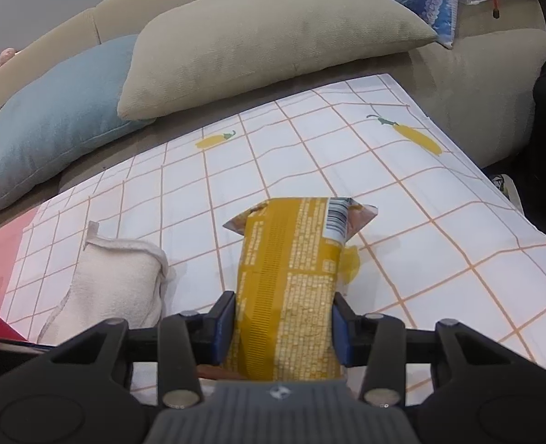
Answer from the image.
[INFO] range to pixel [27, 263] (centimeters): 31.5
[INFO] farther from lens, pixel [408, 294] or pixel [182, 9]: pixel [182, 9]
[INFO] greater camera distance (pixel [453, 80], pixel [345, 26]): pixel [453, 80]
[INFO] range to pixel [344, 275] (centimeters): 20.0
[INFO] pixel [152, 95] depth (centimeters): 39.5
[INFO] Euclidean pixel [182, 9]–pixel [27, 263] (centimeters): 52.4
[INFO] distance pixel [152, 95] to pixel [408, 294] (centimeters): 37.3
